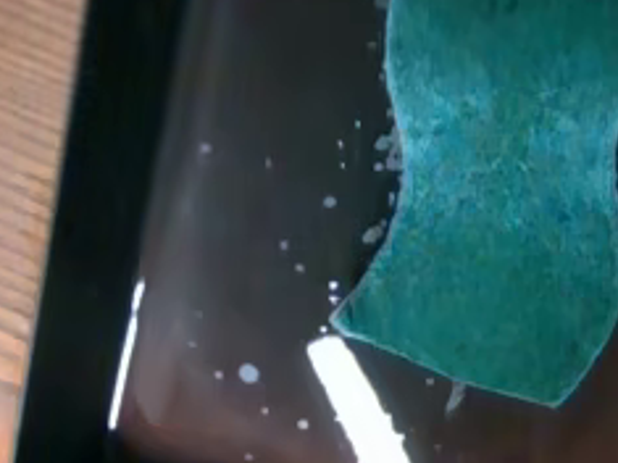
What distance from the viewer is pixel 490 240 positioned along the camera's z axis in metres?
0.22

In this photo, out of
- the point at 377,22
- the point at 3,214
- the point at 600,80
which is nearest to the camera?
the point at 600,80

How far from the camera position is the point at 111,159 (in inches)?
9.36

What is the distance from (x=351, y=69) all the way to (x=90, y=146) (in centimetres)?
7.1

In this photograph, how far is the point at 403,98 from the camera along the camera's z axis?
0.22 m

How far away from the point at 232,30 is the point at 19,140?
73mm

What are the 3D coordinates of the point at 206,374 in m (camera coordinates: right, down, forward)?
(-0.030, 0.044, 0.267)

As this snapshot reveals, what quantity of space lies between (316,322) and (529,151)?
0.08 meters

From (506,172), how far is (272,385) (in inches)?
3.97

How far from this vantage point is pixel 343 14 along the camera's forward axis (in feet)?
0.78

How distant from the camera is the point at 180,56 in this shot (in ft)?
0.81

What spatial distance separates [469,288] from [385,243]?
0.03 m

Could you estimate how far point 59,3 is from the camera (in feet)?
0.84

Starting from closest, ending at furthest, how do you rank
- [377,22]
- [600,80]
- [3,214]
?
[600,80] < [377,22] < [3,214]

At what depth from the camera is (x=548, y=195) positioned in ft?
0.70

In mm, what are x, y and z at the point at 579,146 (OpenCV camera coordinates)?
(68, -21, 207)

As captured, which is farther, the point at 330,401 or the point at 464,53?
the point at 330,401

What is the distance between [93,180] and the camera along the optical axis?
23.2cm

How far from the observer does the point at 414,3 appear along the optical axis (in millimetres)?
209

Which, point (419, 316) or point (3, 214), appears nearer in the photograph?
point (419, 316)

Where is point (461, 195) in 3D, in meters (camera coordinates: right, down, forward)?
(0.039, -0.009, 0.216)

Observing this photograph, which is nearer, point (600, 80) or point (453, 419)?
point (600, 80)
